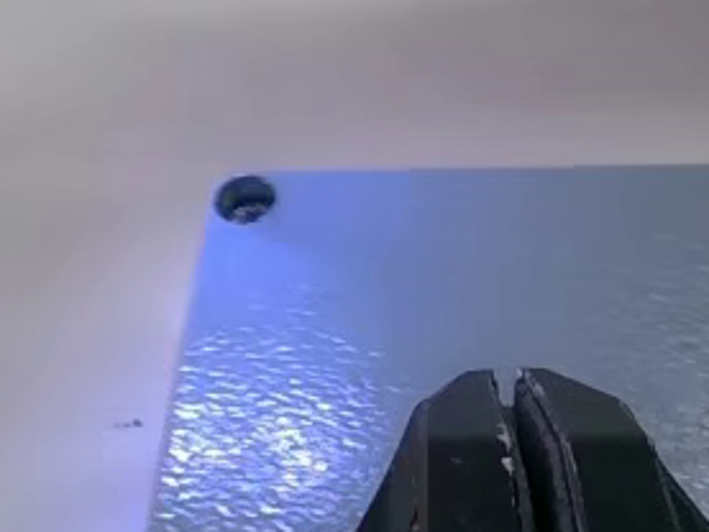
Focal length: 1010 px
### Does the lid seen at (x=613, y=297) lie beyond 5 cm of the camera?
yep

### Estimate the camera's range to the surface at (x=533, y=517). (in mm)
around 76 mm

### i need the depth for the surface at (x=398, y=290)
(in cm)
around 11.6 cm

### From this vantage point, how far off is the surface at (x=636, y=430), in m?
around 0.081 m

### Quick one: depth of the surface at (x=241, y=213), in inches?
around 5.1 in

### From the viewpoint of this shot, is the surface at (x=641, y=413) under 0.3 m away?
yep

